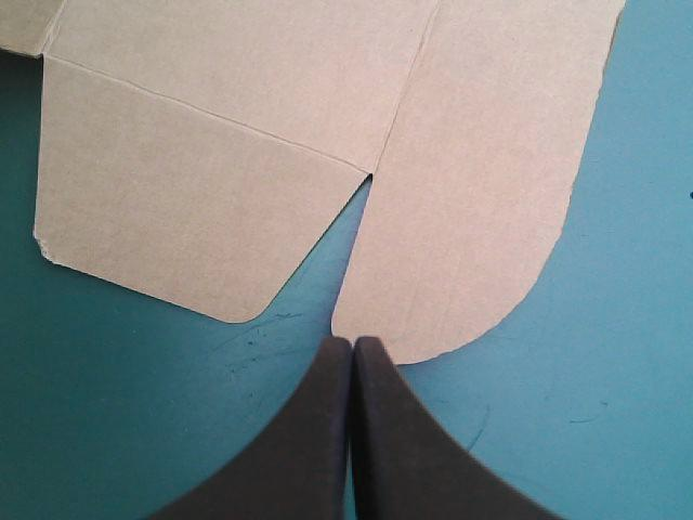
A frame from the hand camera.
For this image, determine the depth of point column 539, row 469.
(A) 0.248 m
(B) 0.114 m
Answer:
A
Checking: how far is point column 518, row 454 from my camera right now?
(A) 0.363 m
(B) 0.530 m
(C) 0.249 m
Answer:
C
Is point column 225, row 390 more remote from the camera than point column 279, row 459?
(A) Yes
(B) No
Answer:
A
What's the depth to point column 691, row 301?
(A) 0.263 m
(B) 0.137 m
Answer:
A
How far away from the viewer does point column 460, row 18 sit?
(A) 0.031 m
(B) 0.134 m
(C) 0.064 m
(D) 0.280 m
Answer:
D
